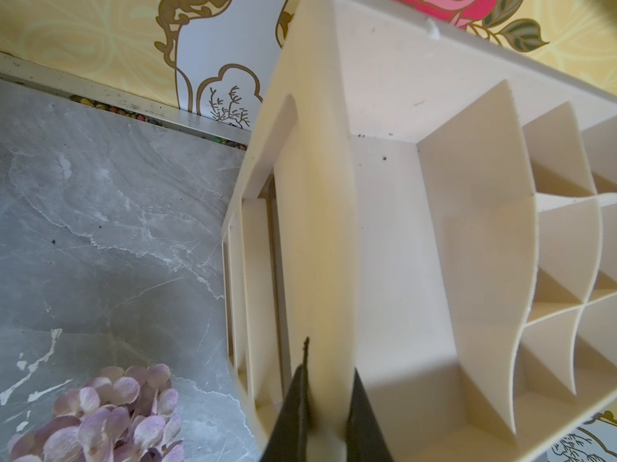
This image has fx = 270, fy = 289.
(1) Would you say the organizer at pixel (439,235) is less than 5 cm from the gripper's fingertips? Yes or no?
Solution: No.
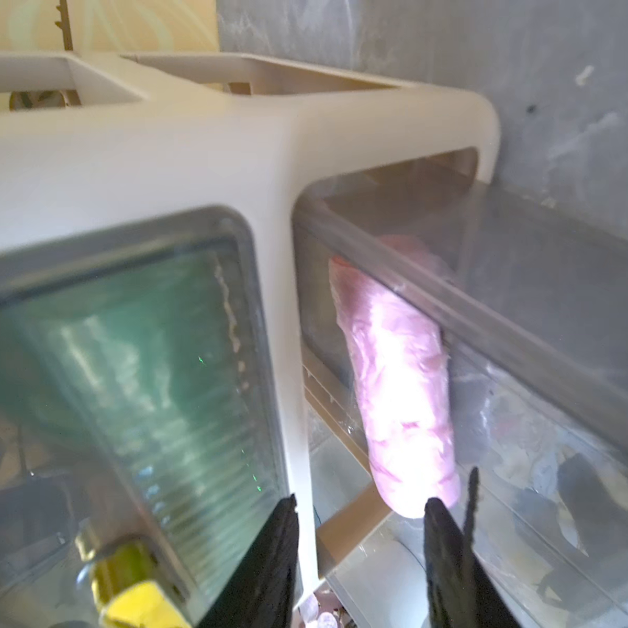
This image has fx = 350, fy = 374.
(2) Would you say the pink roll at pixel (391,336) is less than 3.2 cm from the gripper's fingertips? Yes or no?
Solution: No.
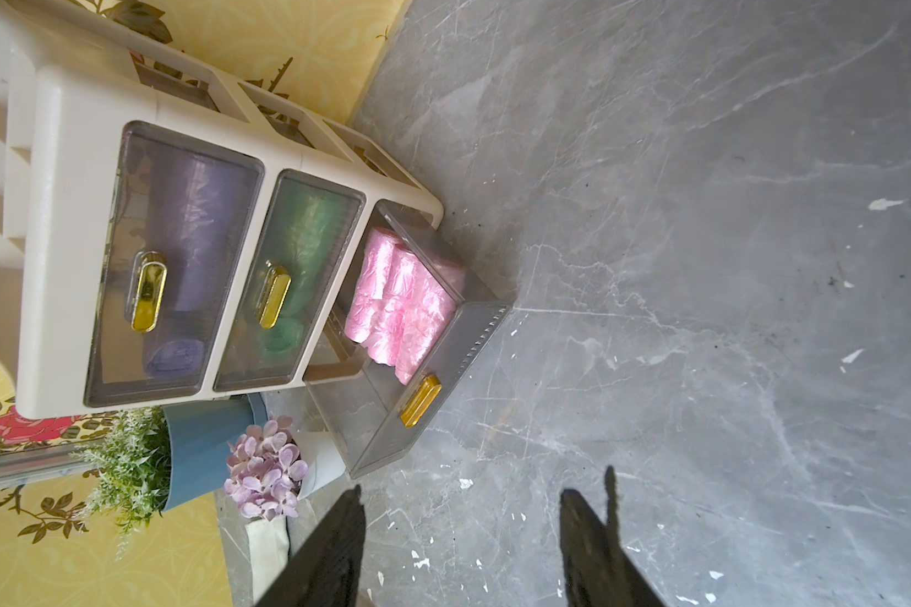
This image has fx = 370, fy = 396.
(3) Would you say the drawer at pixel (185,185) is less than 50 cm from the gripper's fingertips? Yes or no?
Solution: Yes.
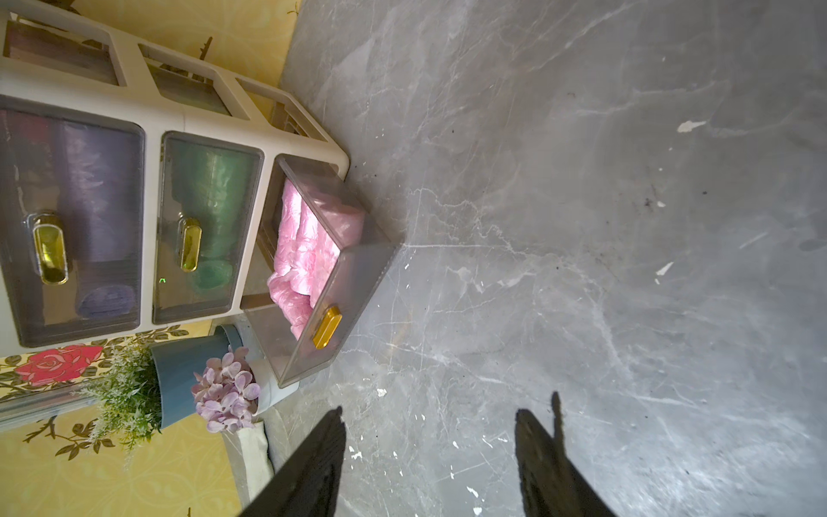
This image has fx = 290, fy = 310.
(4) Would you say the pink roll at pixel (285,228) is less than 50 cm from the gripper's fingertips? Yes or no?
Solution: Yes.
